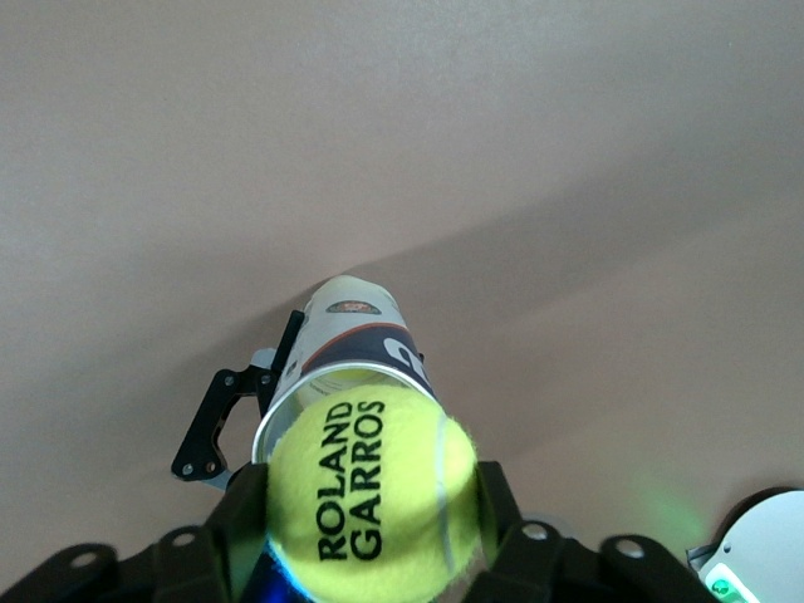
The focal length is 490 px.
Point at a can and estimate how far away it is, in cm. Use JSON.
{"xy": [353, 339], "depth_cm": 20.6}
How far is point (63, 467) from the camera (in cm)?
38.4
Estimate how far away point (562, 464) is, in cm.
46.3
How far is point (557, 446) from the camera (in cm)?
45.6
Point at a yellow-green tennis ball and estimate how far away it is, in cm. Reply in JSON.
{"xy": [372, 489], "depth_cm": 12.9}
